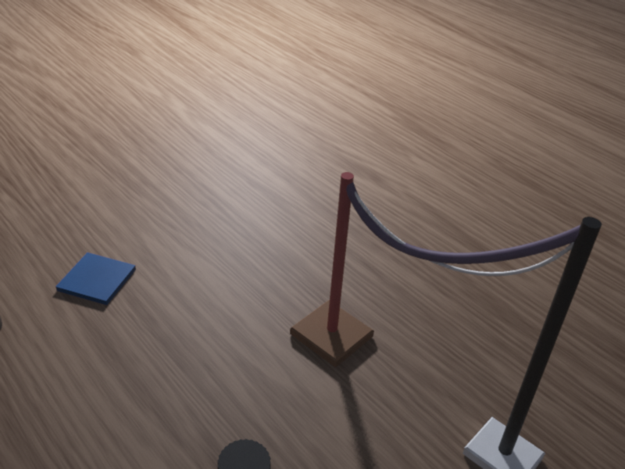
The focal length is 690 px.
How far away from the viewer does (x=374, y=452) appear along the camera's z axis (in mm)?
777

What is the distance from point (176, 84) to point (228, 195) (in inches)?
16.54

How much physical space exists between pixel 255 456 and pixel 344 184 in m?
0.307

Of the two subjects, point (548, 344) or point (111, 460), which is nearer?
point (548, 344)

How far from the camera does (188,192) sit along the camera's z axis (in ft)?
3.771

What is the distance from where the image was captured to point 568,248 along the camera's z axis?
597 mm

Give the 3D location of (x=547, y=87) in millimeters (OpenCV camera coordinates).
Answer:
(521, -327, 1532)

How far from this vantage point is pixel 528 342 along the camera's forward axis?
92.1 centimetres

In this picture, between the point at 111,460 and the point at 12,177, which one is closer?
the point at 111,460

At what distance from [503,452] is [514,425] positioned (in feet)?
0.164

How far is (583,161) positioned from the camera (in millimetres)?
1292

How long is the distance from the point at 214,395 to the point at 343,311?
20.8 cm

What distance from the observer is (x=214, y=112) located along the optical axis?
1.365 metres

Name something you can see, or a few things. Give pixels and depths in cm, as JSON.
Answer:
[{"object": "tile", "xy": [96, 278], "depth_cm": 96.3}]

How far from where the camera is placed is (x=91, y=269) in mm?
978

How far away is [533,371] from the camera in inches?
26.73

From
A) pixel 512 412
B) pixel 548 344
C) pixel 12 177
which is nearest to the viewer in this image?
pixel 548 344

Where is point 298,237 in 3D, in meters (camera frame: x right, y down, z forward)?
(-0.022, 0.004, 1.072)
